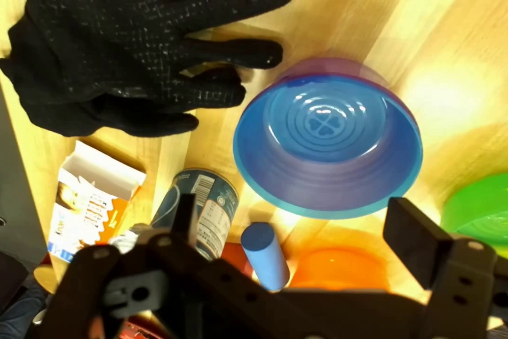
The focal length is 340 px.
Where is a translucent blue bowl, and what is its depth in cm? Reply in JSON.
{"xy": [328, 149], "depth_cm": 27.4}
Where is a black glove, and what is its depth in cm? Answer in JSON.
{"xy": [95, 62], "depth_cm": 23.4}
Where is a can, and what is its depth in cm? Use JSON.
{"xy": [200, 181], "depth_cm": 33.6}
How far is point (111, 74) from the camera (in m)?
0.234
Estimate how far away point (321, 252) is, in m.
0.380
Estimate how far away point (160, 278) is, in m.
0.108
